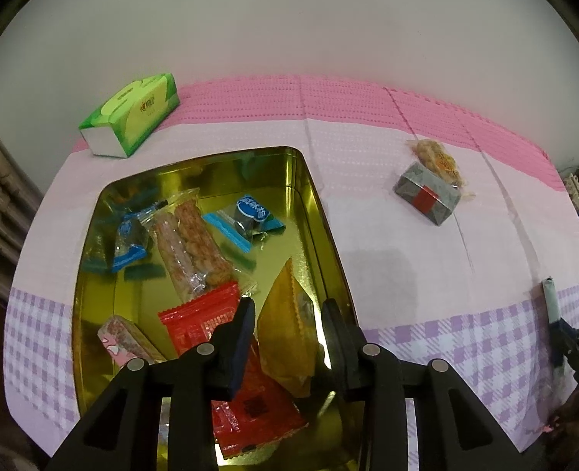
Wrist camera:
- Give me the range from the camera to the red sachet at 205,321. Use mm. Reply in plain English.
- About 140 millimetres from the camera.
- Distance from camera to the spot at 99,171: does it exceed 450 millimetres?
- No
- Which one is closer up, the yellow packet at 286,329 or the grey box at 428,198? Reply in plain English.
- Looks like the yellow packet.
- Say which is nearer to the lens: the green tissue pack at 132,114 or the gold tin at 309,198. Reply in plain English.
- Closer: the gold tin
